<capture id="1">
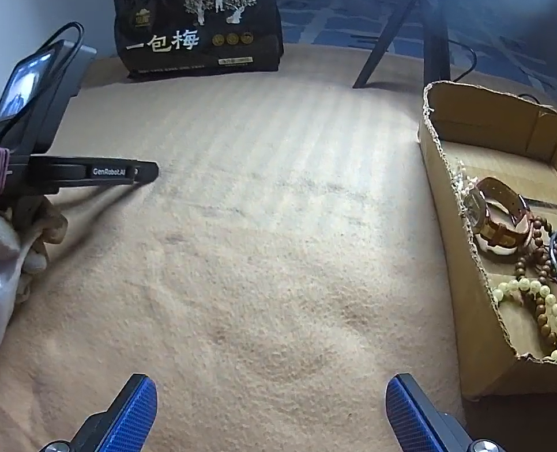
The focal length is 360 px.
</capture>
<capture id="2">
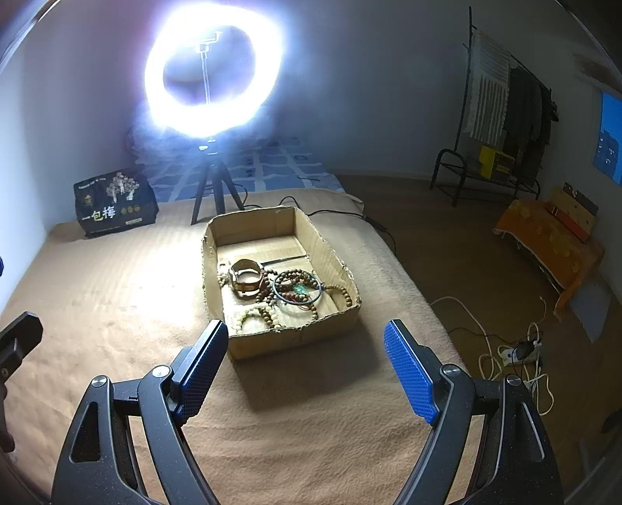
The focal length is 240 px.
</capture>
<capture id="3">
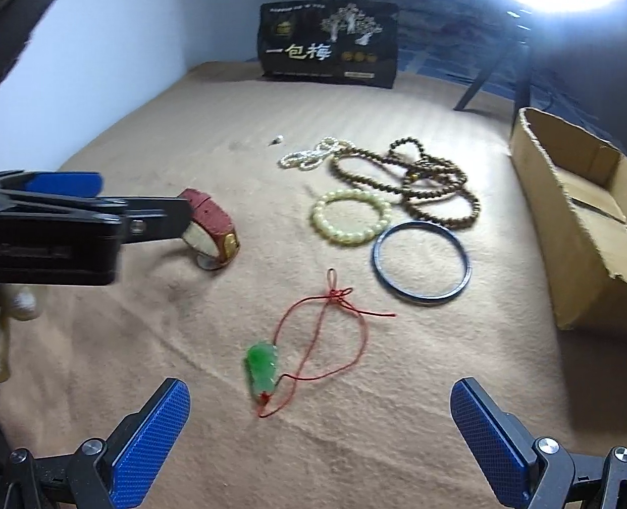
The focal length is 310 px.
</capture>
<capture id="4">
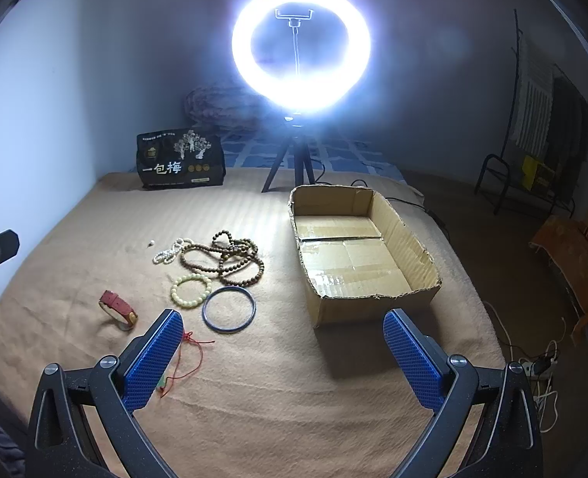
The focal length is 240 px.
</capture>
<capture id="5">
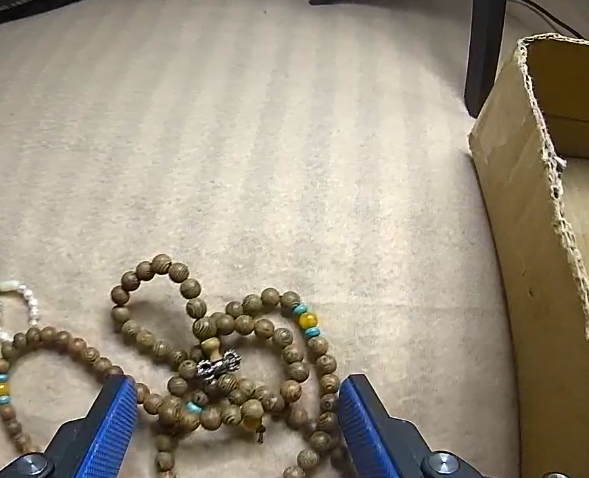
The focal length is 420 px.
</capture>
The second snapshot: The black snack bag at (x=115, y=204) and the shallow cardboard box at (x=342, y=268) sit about 56 cm from each other.
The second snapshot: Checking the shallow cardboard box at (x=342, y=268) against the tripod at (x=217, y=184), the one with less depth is the shallow cardboard box.
